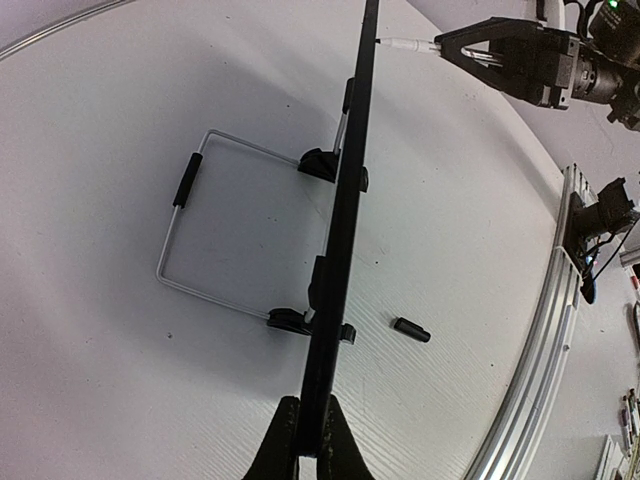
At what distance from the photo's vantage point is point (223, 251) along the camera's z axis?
284 mm

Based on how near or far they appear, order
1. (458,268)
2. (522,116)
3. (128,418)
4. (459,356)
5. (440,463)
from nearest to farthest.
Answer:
(128,418) → (440,463) → (459,356) → (458,268) → (522,116)

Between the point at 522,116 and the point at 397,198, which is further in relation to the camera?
the point at 522,116

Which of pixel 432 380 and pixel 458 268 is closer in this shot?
pixel 432 380

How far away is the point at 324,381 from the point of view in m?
0.07

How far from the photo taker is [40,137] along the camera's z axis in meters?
0.25

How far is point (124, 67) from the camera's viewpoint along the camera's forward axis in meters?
0.31

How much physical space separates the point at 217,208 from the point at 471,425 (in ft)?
1.17

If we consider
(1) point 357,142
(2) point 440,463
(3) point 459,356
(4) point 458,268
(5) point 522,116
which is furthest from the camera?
(5) point 522,116

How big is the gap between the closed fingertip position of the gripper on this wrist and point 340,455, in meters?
0.03

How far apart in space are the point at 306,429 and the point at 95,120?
0.34 metres

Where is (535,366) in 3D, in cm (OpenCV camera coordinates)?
(30.5, 18.1, 37.1)

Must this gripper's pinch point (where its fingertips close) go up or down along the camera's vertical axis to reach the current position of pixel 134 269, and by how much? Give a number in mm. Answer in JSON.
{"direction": "up", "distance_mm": 23}

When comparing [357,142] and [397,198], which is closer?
[357,142]

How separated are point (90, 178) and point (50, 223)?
0.06 metres

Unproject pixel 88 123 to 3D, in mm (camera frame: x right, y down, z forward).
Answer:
(-219, -108, 273)

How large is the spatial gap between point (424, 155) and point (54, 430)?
50.1cm

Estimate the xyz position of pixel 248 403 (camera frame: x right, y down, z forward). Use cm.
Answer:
(-5.0, 13.5, 24.6)

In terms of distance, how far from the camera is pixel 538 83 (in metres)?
0.22

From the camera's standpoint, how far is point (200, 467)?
21.2 centimetres

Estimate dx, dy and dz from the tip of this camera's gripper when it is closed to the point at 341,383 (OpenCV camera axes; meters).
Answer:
(0.026, 0.080, 0.187)

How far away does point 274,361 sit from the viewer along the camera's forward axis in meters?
0.27

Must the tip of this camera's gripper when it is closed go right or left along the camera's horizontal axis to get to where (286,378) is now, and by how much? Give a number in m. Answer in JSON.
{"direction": "left", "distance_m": 0.021}

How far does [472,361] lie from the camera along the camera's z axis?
344 mm

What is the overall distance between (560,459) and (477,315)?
1.002 feet

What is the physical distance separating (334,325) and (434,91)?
547 millimetres

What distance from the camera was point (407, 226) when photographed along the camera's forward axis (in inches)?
14.72
